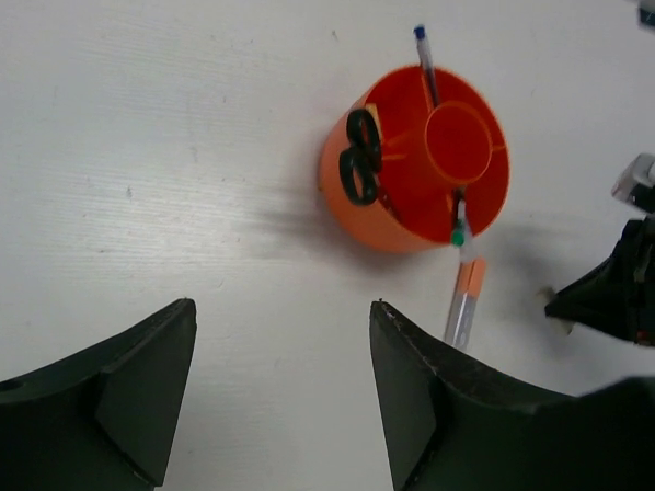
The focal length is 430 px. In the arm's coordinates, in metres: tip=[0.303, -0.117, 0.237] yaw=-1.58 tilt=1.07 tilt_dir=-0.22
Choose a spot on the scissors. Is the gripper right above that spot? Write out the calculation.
Scissors: pixel (362, 159)
Where the gripper would land: (193, 318)
Offset right in the picture ≈ 0.087 m
Offset up in the picture ≈ 0.102 m
Picture right, in the arm's axes = (cos(yaw), sin(yaw)) = (cos(-1.58), sin(-1.58)) = (-0.009, -1.000)
Picture up, in the arm's axes = (-sin(yaw), cos(yaw)) = (1.000, -0.009)
Move = offset right · picture right + offset up · picture up = 0.087 · (-0.009, -1.000) + 0.102 · (1.000, -0.009) = (0.101, -0.088) m
Target = tip + move = (0.303, -0.117) + (0.101, -0.088) = (0.404, -0.205) m
Length of the move = √(0.101² + (-0.088)²) = 0.134 m
Lined up (within 0.02 m)? 0.134 ≥ 0.02, so no
